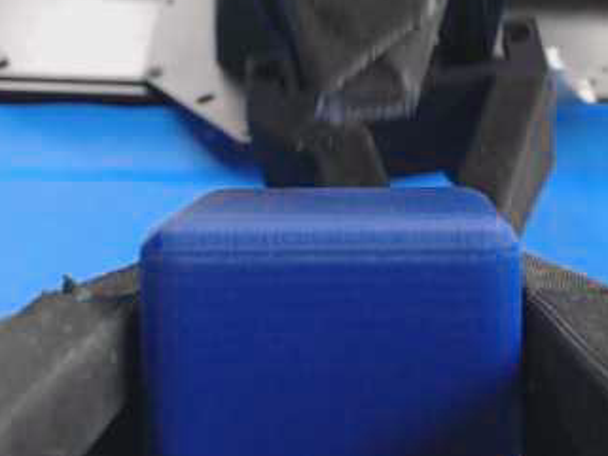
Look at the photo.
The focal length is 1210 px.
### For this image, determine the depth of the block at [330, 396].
Roughly 14.7 centimetres

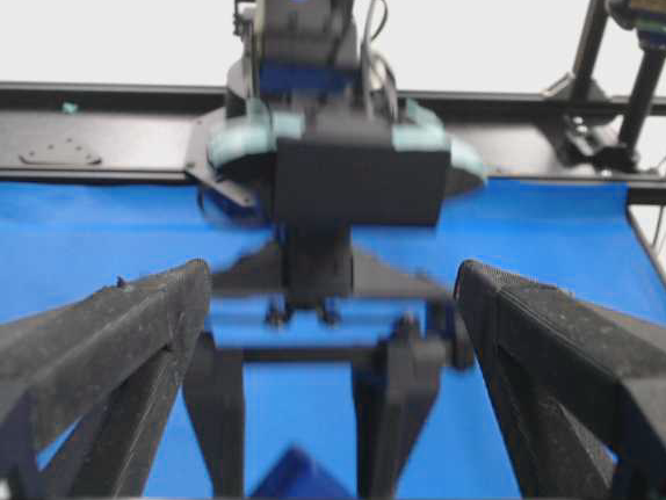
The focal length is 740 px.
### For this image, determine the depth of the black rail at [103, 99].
Roughly 79.8 centimetres

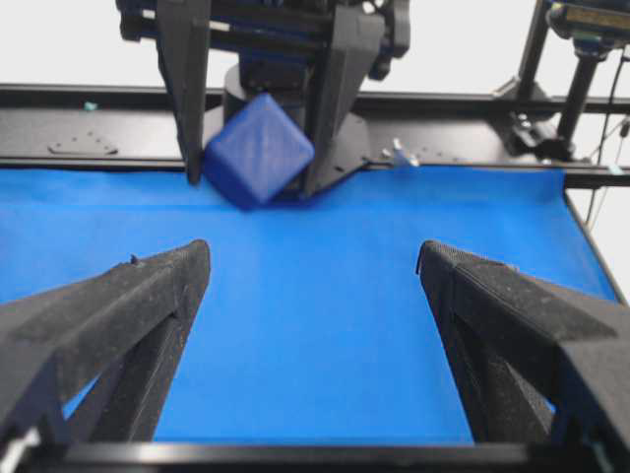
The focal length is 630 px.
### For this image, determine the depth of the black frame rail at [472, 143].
Roughly 76.0 centimetres

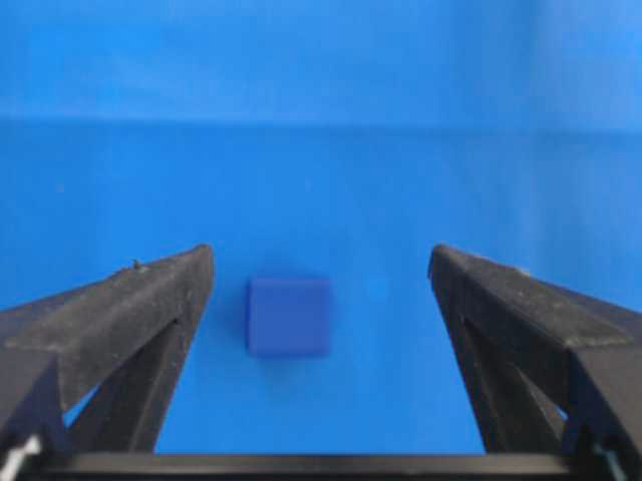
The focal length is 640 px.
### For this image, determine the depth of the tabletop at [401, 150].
Roughly 34.3 centimetres

